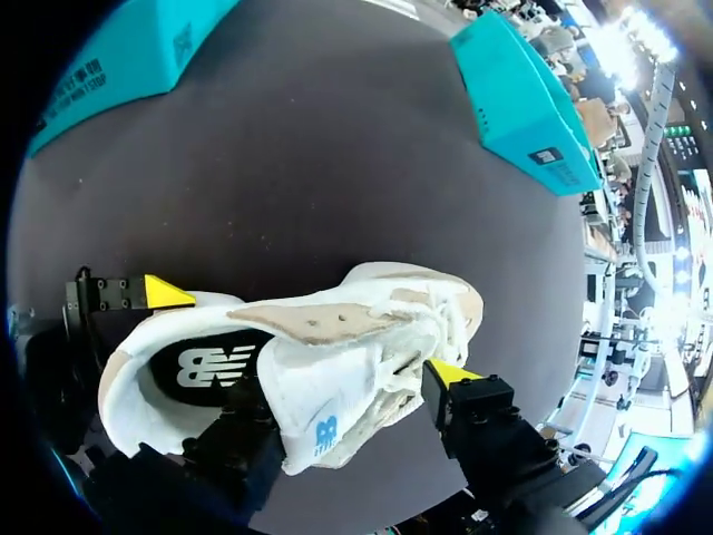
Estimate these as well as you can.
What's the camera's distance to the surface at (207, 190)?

5.8 inches

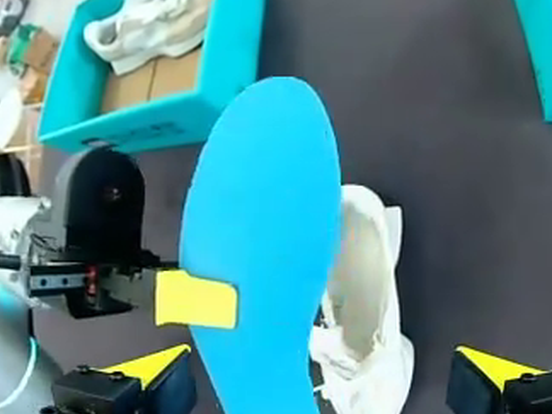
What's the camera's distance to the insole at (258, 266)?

6.7 inches

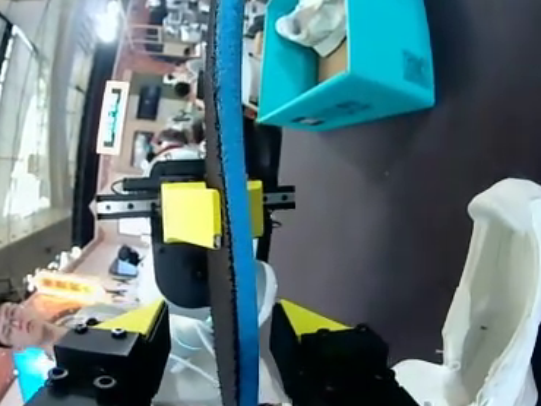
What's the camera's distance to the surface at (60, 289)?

164.3 inches

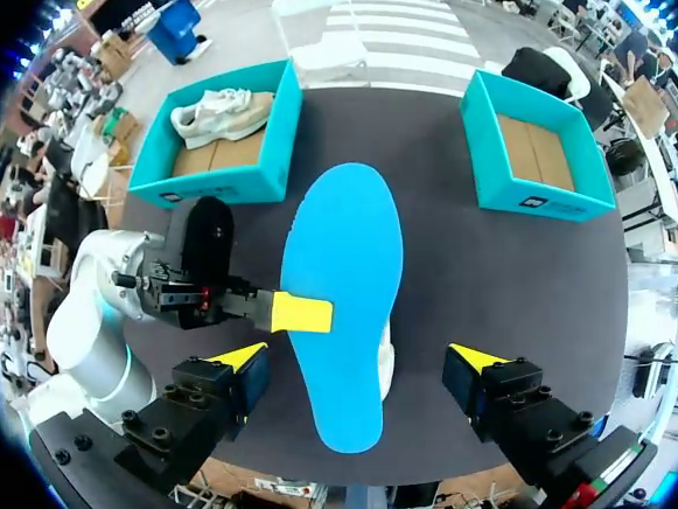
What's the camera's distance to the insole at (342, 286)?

6.7 inches

